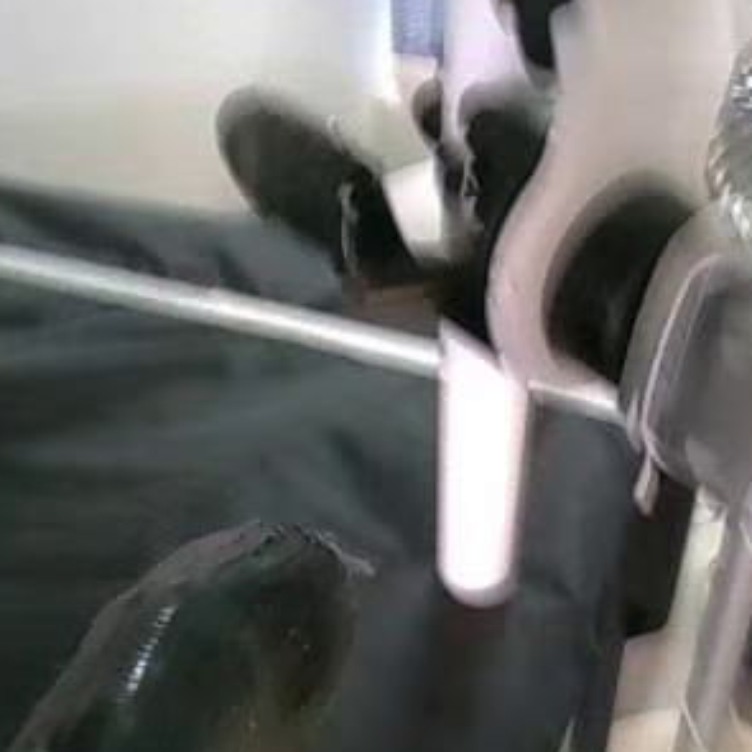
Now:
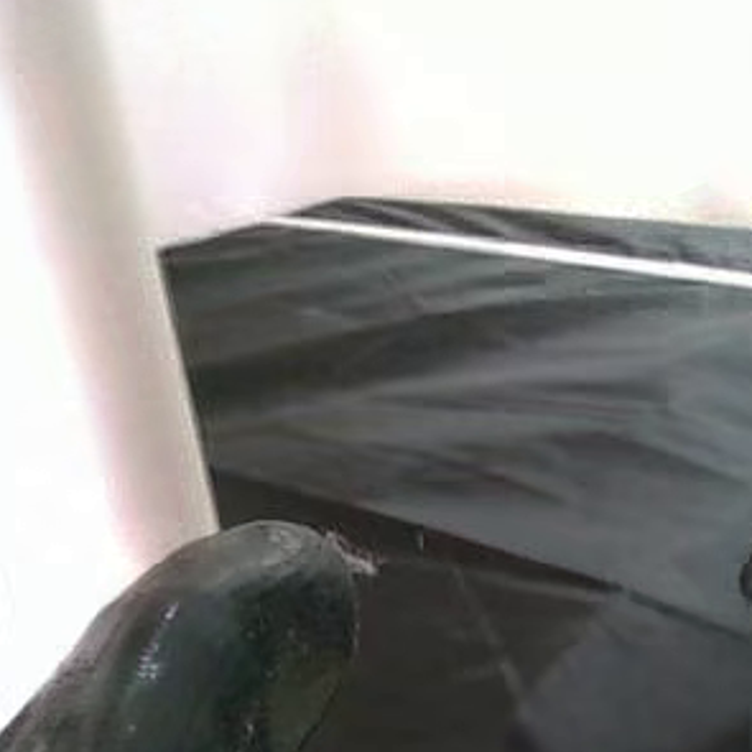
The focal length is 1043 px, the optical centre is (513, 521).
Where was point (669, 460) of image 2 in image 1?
hidden
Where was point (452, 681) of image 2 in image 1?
out of view
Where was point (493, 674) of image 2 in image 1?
out of view
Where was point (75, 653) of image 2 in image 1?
on the gripper
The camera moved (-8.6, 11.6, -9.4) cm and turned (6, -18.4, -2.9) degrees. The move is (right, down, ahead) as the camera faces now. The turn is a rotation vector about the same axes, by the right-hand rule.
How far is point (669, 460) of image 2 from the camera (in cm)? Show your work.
In image 1: hidden, so can't triangulate
Depth by eye ~ 44.6 cm
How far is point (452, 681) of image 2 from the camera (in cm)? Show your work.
In image 1: out of view, so can't triangulate
Depth by eye ~ 31.2 cm
